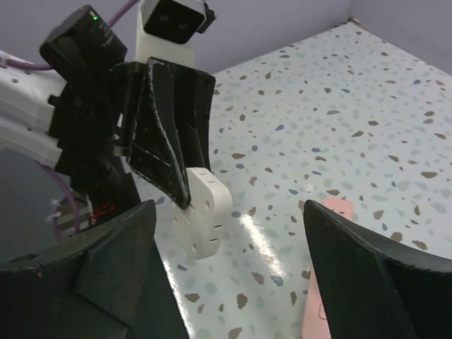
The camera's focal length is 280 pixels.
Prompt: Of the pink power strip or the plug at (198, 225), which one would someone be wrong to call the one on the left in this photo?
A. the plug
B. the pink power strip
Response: B

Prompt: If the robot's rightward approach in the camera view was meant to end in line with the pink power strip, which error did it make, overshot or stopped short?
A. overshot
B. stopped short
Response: B

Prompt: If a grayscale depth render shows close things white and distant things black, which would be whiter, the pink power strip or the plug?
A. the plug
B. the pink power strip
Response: A

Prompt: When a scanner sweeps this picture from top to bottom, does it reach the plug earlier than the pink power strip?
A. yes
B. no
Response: A

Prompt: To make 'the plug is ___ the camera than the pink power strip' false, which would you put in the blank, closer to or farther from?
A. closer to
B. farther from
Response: B

